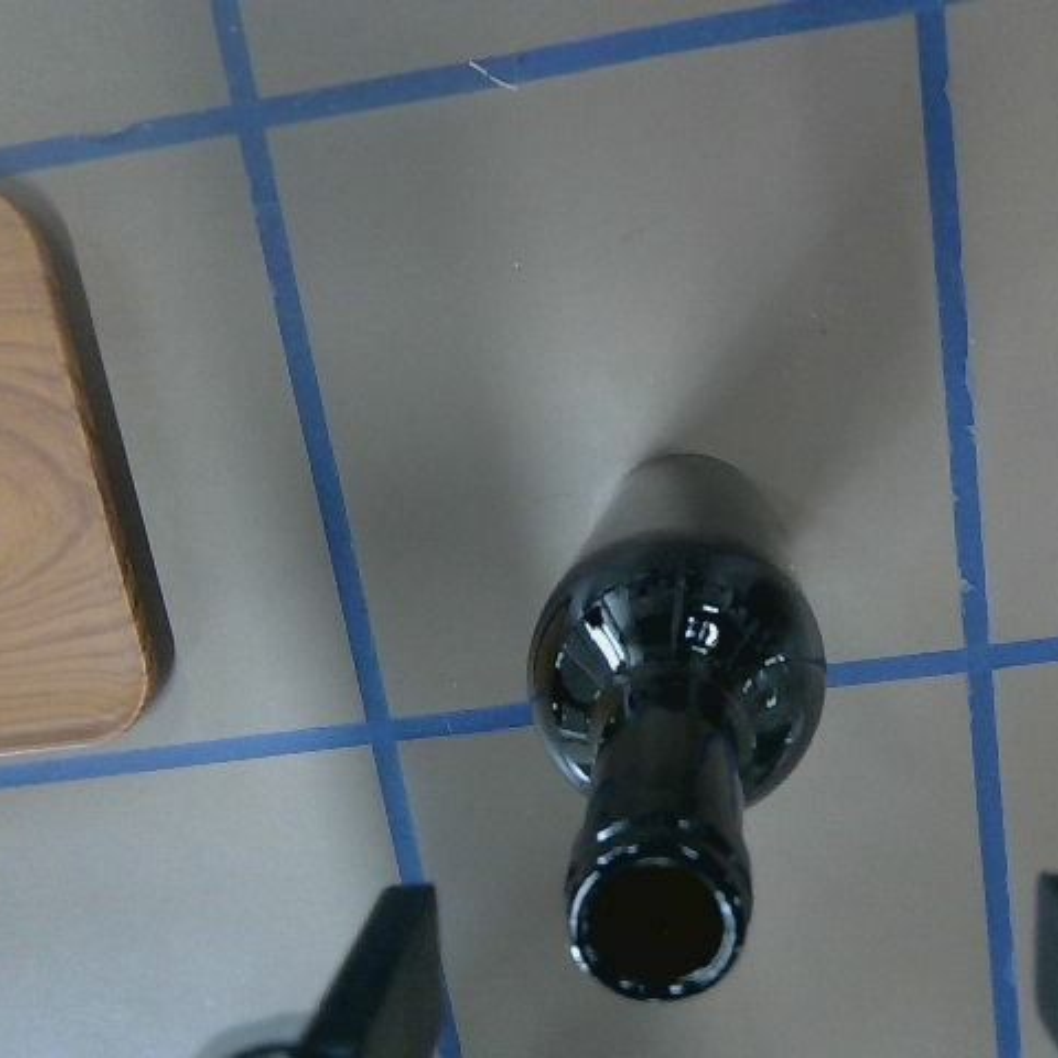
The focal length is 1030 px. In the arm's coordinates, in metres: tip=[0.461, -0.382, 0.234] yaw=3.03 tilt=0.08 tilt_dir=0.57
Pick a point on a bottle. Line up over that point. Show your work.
Bottle: at (677, 666)
Going straight down, the gripper lands at: (730, 898)
Error right in the image ~ -0.010 m
Error up in the image ~ 0.018 m
Image right, in the arm's axes = (cos(yaw), sin(yaw)) = (cos(3.03), sin(3.03)) = (-0.994, 0.111)
Image up, in the arm's axes = (-sin(yaw), cos(yaw)) = (-0.111, -0.994)
Move = error right * image right + error up * image up = -0.010 * (-0.994, 0.111) + 0.018 * (-0.111, -0.994) = (0.008, -0.019) m
Target = tip + move = (0.461, -0.382) + (0.008, -0.019) = (0.469, -0.401) m
Length of the move = sqrt(0.008**2 + (-0.019)**2) = 0.021 m
Lined up before the move (within 0.02 m)? 0.021 >= 0.02, so no
